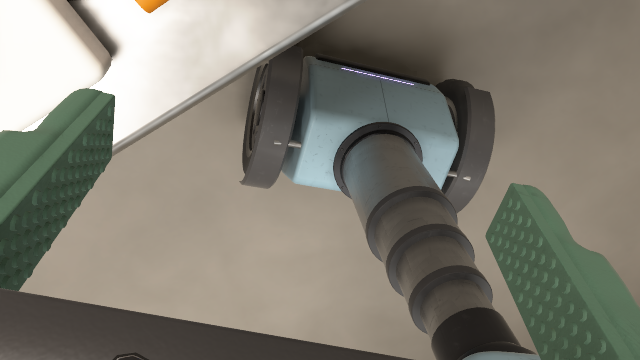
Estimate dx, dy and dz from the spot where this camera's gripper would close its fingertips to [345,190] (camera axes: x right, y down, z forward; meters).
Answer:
(0.058, 0.026, 1.028)

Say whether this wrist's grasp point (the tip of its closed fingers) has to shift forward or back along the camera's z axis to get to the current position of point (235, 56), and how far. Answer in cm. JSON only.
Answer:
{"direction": "forward", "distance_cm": 37.8}

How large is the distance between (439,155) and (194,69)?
29.86 inches

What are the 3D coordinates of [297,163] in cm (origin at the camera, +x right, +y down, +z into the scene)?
(-4.8, -3.5, 114.9)

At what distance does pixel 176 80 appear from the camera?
53.3 centimetres

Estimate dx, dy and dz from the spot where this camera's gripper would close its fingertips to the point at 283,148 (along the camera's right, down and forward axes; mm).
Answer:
(-75, -63, 979)

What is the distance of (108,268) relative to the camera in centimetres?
163.5

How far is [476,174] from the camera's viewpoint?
123.5cm

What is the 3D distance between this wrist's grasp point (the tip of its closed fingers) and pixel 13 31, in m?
0.397

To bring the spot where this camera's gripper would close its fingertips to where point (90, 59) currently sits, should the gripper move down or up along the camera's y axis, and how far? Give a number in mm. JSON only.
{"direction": "up", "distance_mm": 101}

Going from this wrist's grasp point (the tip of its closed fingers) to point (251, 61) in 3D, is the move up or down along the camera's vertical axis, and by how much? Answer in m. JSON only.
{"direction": "up", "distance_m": 0.115}

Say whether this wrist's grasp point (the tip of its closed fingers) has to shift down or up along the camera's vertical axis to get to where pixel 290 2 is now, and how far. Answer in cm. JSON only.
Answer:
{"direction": "up", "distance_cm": 16.6}

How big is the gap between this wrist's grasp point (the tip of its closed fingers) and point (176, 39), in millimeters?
408

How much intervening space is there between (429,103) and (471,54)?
32.9cm

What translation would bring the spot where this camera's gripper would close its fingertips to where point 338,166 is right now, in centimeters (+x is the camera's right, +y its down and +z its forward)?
(4.1, -2.6, 99.7)

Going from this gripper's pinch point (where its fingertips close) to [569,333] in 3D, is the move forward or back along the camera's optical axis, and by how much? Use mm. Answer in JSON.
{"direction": "back", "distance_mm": 39}

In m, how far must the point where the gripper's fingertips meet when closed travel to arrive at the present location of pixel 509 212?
0.056

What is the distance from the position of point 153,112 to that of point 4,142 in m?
0.454

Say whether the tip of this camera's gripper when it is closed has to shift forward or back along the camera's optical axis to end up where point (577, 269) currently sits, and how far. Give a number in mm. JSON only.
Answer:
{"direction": "back", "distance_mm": 31}

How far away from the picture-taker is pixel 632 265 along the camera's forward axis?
6.427ft
